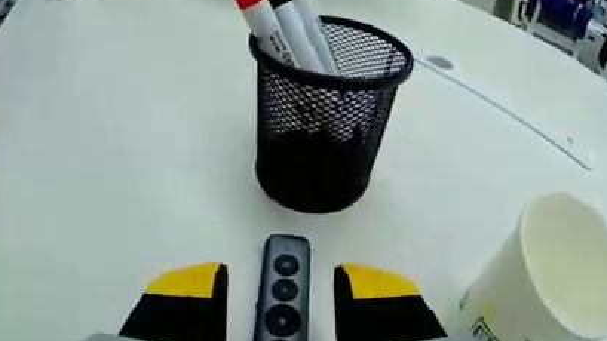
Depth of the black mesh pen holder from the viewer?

Close to 15.4cm.

